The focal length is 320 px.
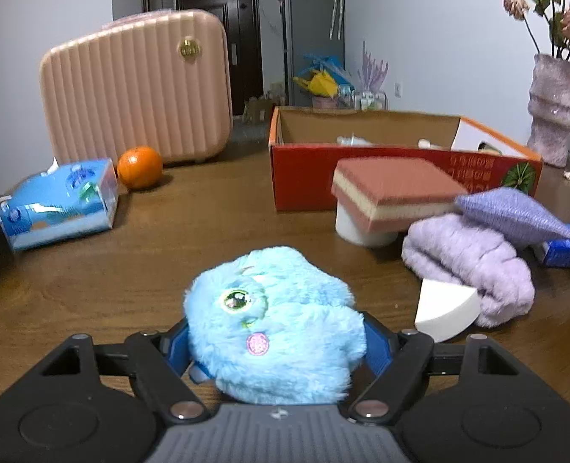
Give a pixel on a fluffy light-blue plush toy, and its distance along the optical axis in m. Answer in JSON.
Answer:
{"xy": [274, 329], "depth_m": 0.117}

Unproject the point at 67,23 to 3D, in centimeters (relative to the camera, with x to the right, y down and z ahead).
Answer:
(-179.6, -175.7, 173.0)

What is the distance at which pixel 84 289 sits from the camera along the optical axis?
22.2cm

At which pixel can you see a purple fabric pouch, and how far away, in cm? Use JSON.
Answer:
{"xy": [511, 211], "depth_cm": 17.4}

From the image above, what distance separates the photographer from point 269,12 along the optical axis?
3.695 metres

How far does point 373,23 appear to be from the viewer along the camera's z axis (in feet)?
5.988

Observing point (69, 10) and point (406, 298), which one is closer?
point (406, 298)

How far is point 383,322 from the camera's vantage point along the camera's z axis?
0.624 feet

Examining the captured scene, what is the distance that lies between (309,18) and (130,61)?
8.902ft

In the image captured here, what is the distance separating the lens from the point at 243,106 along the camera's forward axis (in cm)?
444.9

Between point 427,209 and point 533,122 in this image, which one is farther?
point 533,122

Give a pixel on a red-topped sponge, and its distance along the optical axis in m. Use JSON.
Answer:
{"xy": [397, 189], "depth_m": 0.217}

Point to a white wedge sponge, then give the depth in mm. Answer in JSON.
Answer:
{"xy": [446, 308], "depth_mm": 163}

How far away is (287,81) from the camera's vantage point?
2767 mm

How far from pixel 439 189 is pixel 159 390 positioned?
0.227 metres

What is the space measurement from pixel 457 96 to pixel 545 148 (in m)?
0.773

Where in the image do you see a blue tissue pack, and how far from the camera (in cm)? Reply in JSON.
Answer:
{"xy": [60, 202], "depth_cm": 26.7}

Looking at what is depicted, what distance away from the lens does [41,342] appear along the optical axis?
0.557ft

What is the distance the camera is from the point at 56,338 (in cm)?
17.5

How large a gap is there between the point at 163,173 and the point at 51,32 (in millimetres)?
2740

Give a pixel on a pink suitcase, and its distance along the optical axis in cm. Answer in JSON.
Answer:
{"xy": [134, 88], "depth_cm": 38.0}

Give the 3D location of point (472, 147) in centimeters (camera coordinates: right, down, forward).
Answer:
(30.2, -13.7, 43.4)

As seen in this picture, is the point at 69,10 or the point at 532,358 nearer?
the point at 532,358
